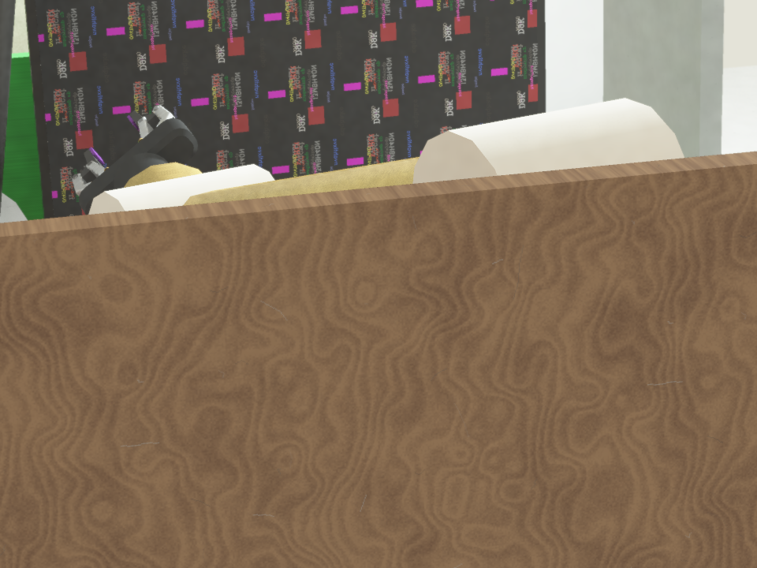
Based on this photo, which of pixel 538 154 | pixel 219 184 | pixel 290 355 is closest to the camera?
pixel 290 355

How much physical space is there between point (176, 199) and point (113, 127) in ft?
1.950

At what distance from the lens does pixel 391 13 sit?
2.043 meters

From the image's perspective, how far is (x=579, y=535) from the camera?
3.252 feet

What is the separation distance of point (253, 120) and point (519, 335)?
1.115 meters

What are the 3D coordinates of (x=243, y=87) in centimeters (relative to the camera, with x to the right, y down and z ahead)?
(-12.9, -18.7, 202.4)

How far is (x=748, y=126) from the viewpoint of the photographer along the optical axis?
5.946 meters

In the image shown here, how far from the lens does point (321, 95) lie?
2.048 metres

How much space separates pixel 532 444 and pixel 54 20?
43.19 inches

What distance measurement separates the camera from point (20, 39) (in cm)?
314.7

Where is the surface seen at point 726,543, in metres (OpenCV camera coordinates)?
(0.165, 0.123, 1.010)

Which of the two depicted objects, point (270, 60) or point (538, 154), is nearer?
point (538, 154)

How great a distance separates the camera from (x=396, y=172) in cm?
121.0

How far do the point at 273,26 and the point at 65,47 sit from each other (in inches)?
7.76

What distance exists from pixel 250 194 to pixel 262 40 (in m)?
0.690

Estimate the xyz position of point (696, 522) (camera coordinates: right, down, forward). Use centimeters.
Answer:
(15.0, 11.3, 100.3)

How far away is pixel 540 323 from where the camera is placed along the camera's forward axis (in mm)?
953

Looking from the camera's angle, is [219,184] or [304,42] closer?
[219,184]

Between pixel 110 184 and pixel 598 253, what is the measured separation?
0.701 metres

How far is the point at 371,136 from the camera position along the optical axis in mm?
2075

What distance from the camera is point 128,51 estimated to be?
6.507 ft

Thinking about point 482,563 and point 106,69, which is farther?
point 106,69

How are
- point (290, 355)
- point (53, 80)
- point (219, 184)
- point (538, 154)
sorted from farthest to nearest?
point (53, 80), point (219, 184), point (538, 154), point (290, 355)
